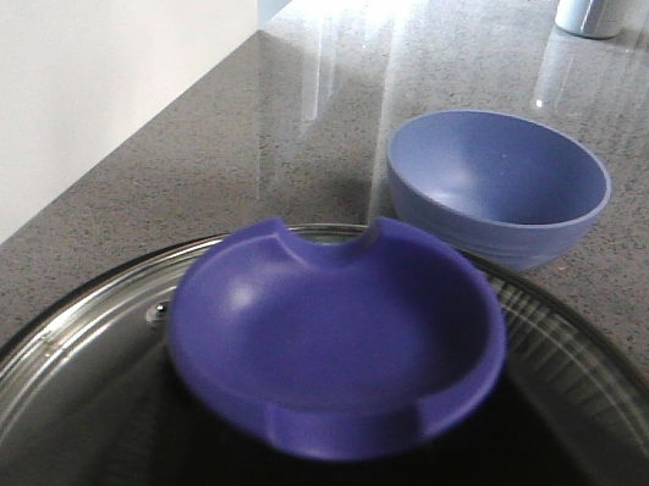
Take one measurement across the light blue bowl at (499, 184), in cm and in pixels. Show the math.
Physical span ~ 14.8 cm
Opposite edges: (390, 142), (593, 223)
Apparent span = sqrt((593 - 390)**2 + (223 - 142)**2) = 219 px
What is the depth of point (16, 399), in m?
0.149
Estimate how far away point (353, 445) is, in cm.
7.8
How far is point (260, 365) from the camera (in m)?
0.097
